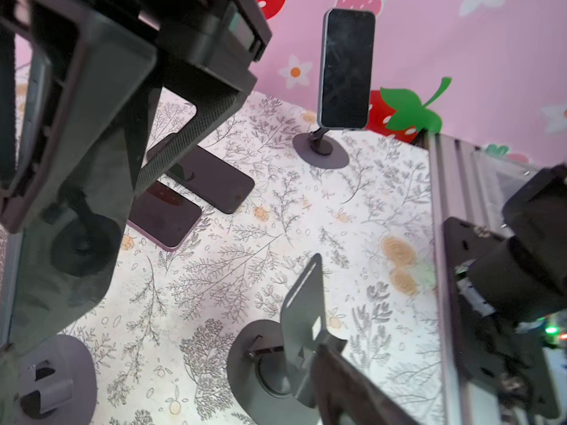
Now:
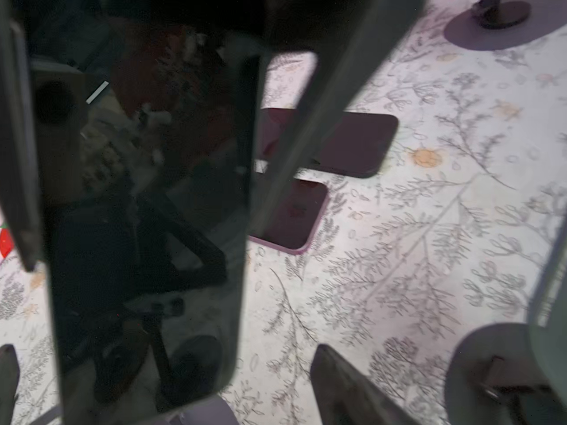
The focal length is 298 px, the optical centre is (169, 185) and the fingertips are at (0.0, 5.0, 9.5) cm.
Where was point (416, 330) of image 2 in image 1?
[225, 316]
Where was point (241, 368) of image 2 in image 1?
[105, 324]
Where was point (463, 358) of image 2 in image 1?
[243, 336]
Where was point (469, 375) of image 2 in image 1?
[243, 345]
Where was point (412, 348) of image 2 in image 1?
[220, 326]
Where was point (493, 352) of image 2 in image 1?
[258, 333]
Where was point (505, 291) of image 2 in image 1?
[273, 303]
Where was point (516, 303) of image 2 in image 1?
[275, 310]
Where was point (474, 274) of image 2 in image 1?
[262, 290]
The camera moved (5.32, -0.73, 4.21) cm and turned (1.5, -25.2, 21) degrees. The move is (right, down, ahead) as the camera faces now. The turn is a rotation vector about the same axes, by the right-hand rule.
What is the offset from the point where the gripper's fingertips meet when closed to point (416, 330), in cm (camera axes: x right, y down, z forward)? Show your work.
Match in image 1: (225, 316)
Lens distortion: small, but non-square pixels can throw off triangulation
Estimated depth: about 18.0 cm
Right of the camera: about 15.0 cm
Down from the camera: about 8.2 cm
From the fingertips = (right, down, depth) - fingertips = (15.0, 8.2, 18.0) - (0.0, 5.0, 9.5) = (15.0, 3.2, 8.5) cm
If I closed now, would that point be between the fingertips? no
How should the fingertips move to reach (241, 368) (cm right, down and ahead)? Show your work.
Match in image 1: (105, 324)
Lens distortion: small, but non-square pixels can throw off triangulation
Estimated depth: about 21.4 cm
Right of the camera: about 5.2 cm
Down from the camera: about 12.3 cm
From the fingertips = (right, down, depth) - fingertips = (5.2, 12.3, 21.4) - (0.0, 5.0, 9.5) = (5.2, 7.3, 11.9) cm
If I closed now, would that point be between the fingertips? no
